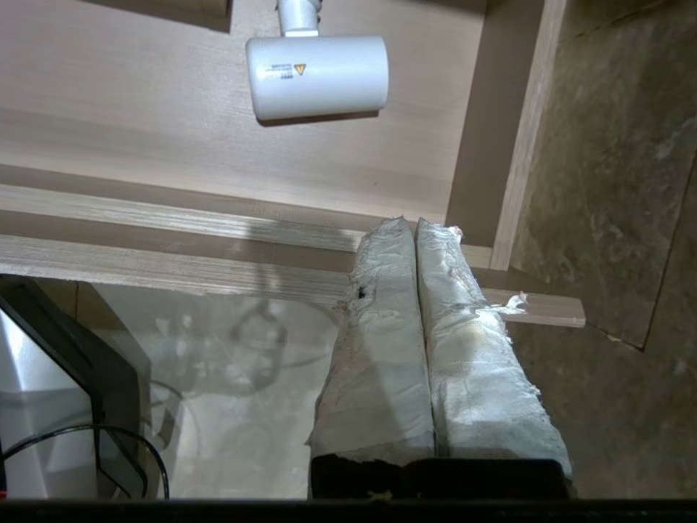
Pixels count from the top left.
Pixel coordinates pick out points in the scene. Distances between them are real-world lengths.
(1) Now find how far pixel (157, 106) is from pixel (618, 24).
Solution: 41.5 centimeters
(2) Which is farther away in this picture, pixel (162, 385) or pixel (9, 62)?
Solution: pixel (162, 385)
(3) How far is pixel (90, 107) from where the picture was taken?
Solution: 39.6 centimeters
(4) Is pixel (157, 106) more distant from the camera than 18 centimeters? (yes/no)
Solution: yes
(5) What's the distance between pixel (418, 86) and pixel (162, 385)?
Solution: 59.2 centimeters
